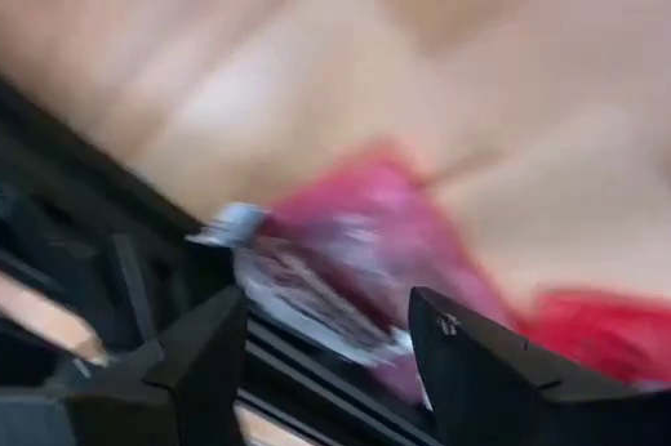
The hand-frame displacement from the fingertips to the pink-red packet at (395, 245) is two centimetres to the right, one centimetre up and two centimetres forward.
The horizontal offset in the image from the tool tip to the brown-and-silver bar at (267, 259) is two centimetres to the left.
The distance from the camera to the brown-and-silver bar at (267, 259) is thirteen centimetres.
